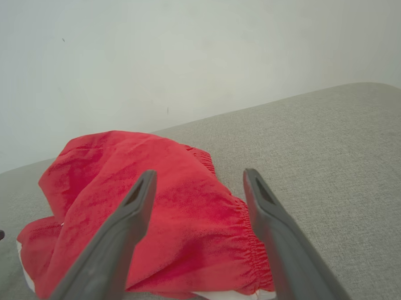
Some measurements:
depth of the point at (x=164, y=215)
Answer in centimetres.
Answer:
16.8
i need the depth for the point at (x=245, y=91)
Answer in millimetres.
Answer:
622
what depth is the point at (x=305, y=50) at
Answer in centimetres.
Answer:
56.8
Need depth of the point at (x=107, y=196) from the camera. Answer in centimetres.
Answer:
20.4
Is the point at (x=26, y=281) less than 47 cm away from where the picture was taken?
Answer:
Yes.
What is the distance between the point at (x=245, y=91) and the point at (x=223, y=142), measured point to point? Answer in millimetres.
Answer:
330
